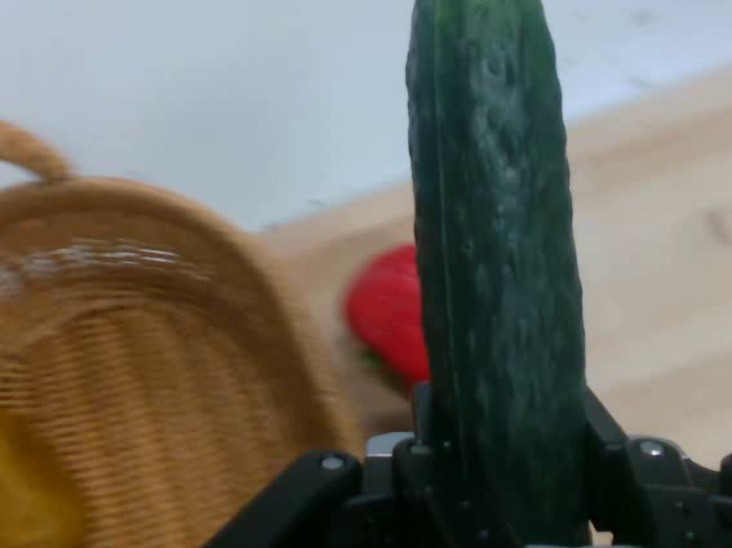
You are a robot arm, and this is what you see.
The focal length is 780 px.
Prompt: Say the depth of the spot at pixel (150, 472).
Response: 403 mm

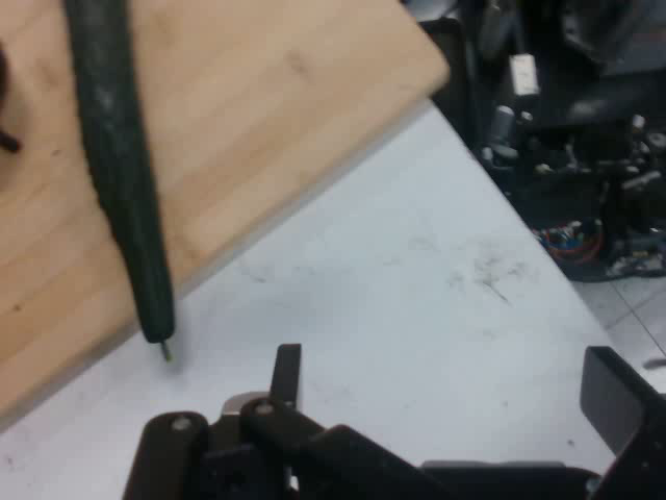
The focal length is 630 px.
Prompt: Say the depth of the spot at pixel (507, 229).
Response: 363 mm

